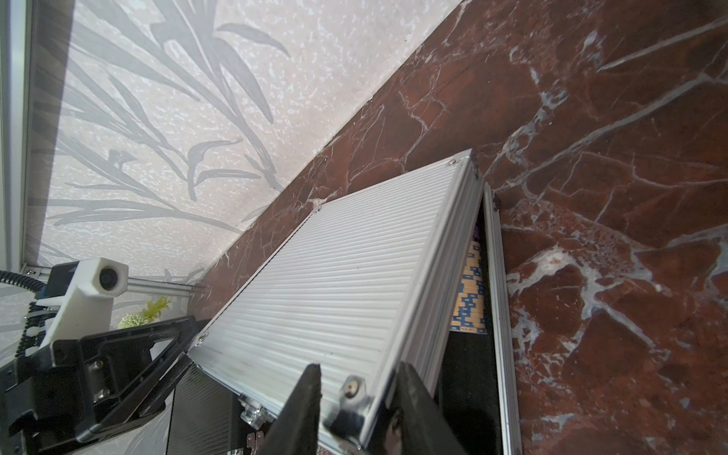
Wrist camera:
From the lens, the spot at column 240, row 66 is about 389 millimeters away.
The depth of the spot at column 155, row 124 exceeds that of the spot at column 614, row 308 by 266 millimeters.
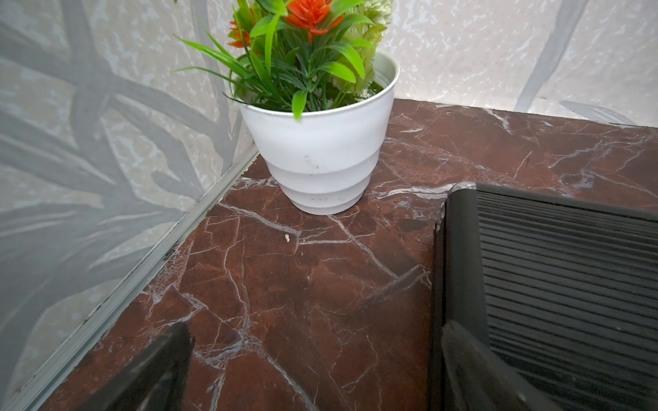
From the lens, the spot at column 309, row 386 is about 149 millimeters away.
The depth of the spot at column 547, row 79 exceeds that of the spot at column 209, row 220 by 79 millimeters.
